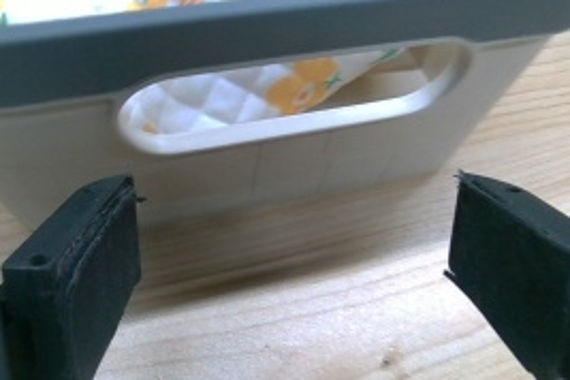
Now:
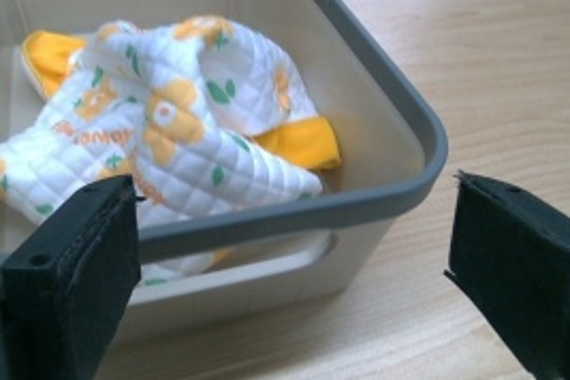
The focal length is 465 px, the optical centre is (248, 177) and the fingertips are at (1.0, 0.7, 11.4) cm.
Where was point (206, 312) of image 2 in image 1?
[269, 184]
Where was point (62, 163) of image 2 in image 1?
out of view
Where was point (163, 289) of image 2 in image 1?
[218, 134]
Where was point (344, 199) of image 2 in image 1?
out of view
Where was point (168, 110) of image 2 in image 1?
out of view
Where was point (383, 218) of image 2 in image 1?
[537, 34]
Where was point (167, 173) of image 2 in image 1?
out of view
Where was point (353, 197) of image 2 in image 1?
out of view
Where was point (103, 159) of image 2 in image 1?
out of view
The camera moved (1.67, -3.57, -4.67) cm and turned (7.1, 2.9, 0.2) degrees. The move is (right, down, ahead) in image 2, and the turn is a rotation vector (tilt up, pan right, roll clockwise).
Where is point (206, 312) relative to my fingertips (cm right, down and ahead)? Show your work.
In image 1: (269, 184)
Lens distortion: small
With the camera's turn undone = (269, 184) rotated by (-7.1, -2.9, -0.2) degrees = (246, 242)
Shift in y = 242 - 312 = -70 px
Pixels from centre = 242 - 177 = 65 px
Depth = (focal length * move down - pixels from centre * move ahead) / shift = (465 * (-3.57) - 65 * (-4.67)) / (-70) = (-1660.05 - (-303.55)) / (-70) = -1356.5 / (-70) = 19.4 cm
Right of the camera = (x - centre x) * depth / focal length = (206 - 248) * 19.4 / 465 = -1.8 cm
Down from the camera = (y - centre y) * depth / focal length = (312 - 177) * 19.4 / 465 = 5.6 cm
From the fingertips = (right, down, depth) - fingertips = (-1.8, 5.6, 19.4) - (1.0, 0.7, 11.4) = (-2.8, 4.9, 8.0) cm
Would closing now pinch that exact spot? no
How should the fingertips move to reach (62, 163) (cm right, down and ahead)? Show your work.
In image 1: out of view, so can't triangulate
Estimated depth ≈ 20.6 cm
Right of the camera = (x - centre x) * depth / focal length = (62 - 248) * 20.6 / 465 = -8.2 cm
Down from the camera = (y - centre y) * depth / focal length = (163 - 177) * 20.6 / 465 = -0.6 cm
From the fingertips = (right, down, depth) - fingertips = (-8.2, -0.6, 20.6) - (1.0, 0.7, 11.4) = (-9.2, -1.3, 9.2) cm
Would closing now pinch that exact spot? no
